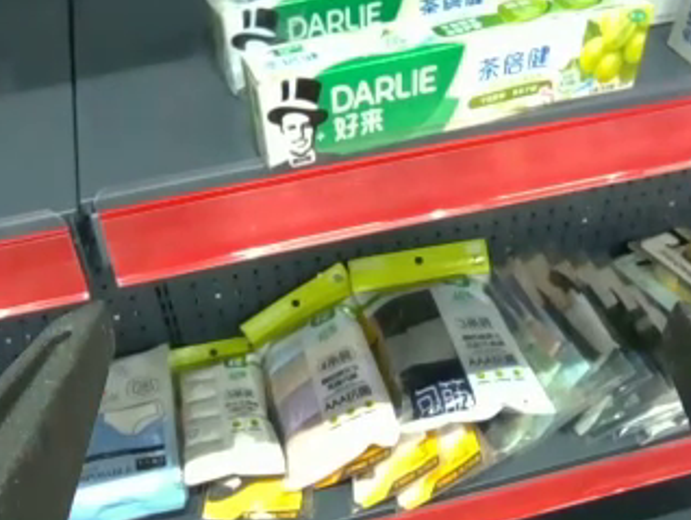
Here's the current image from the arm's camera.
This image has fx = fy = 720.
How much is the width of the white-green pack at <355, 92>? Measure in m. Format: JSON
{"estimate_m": 0.053}

